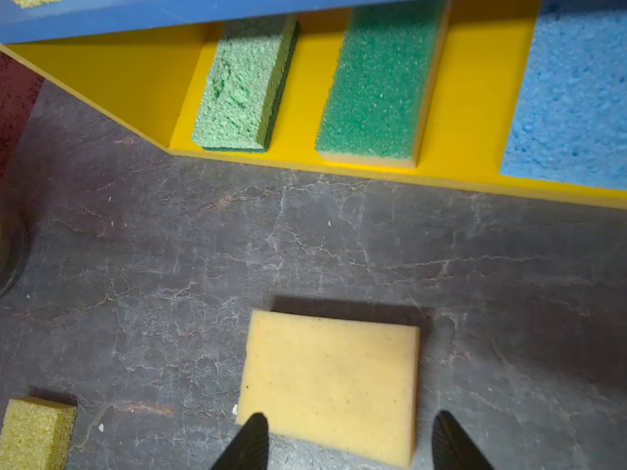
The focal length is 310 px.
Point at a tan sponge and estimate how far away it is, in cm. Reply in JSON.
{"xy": [333, 384], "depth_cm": 19.0}
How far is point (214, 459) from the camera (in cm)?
23.0
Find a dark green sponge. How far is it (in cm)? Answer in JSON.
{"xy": [380, 83], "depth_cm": 20.8}
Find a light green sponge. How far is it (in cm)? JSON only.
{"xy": [243, 83], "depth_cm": 25.9}
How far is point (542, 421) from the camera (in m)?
0.168
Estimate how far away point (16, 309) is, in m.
0.355
